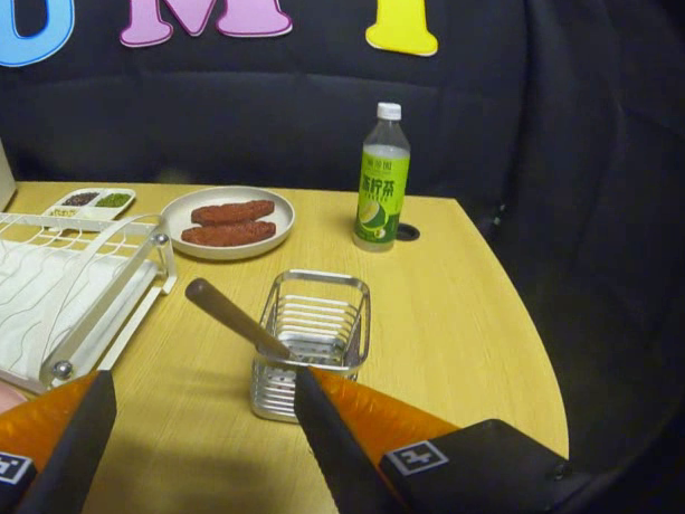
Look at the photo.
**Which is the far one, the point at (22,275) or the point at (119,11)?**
The point at (119,11)

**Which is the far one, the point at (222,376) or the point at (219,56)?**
The point at (219,56)

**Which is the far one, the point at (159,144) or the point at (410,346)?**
The point at (159,144)

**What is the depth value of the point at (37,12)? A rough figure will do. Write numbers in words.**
Thirty-nine centimetres

